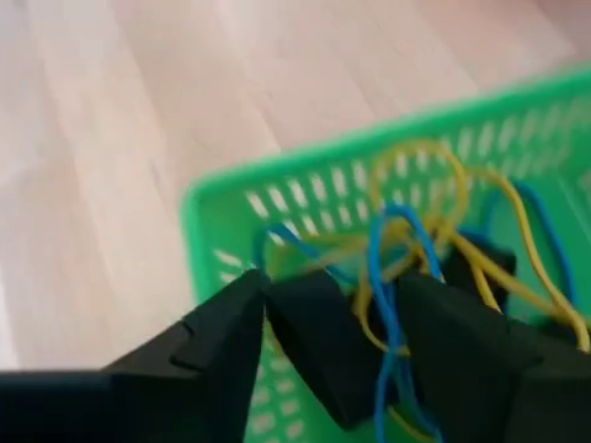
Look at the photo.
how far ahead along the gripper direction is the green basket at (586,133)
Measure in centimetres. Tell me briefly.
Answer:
Around 4.1 cm forward.
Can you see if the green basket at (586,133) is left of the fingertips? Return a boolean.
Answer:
False
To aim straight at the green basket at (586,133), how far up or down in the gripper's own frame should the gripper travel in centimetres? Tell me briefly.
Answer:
Shift 3.6 cm up to line up.
